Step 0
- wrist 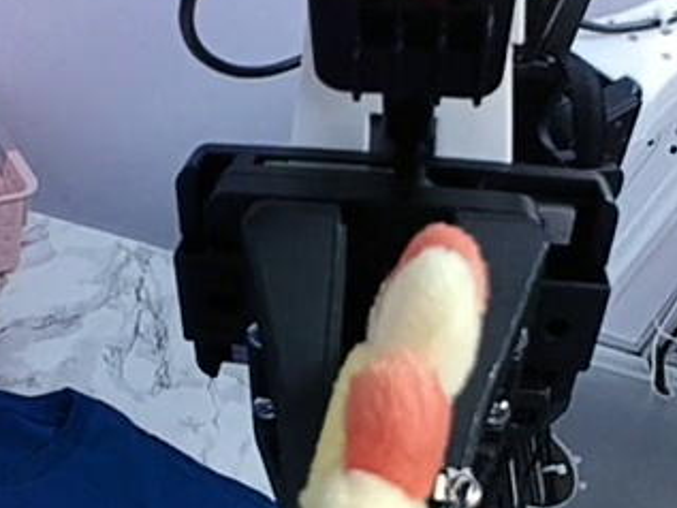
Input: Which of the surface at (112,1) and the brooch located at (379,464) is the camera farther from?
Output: surface at (112,1)
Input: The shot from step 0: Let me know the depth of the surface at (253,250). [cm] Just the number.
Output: 13.8
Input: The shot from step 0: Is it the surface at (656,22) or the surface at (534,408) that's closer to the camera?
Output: surface at (534,408)
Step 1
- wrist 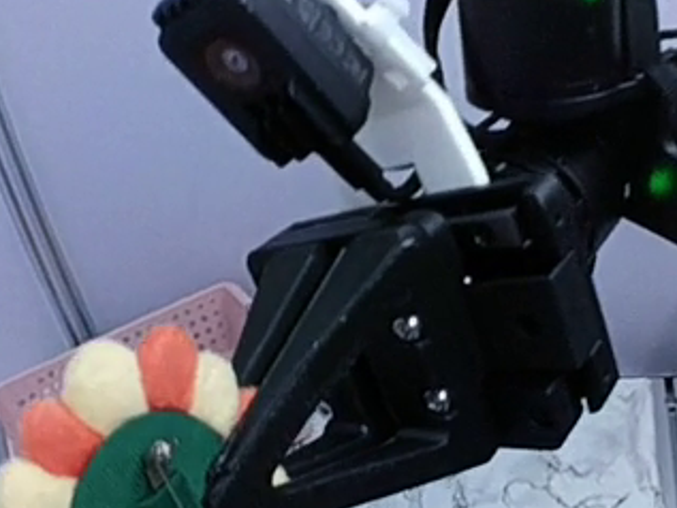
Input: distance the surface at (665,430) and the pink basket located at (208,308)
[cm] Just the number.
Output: 48.4
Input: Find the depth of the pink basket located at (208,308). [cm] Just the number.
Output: 78.5
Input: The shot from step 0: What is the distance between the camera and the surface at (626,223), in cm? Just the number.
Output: 45.7
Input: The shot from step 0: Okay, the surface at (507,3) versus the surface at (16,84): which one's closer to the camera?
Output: surface at (507,3)
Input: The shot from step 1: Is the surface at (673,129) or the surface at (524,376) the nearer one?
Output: surface at (524,376)
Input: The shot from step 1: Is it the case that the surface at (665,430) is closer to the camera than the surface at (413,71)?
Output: nope
